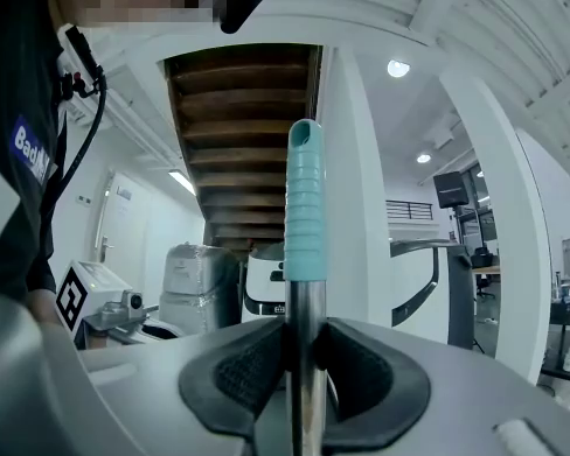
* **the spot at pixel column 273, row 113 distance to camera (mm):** 1440
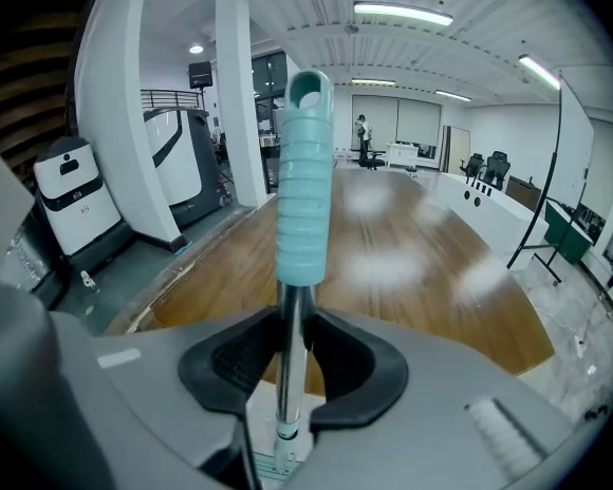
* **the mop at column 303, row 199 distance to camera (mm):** 79
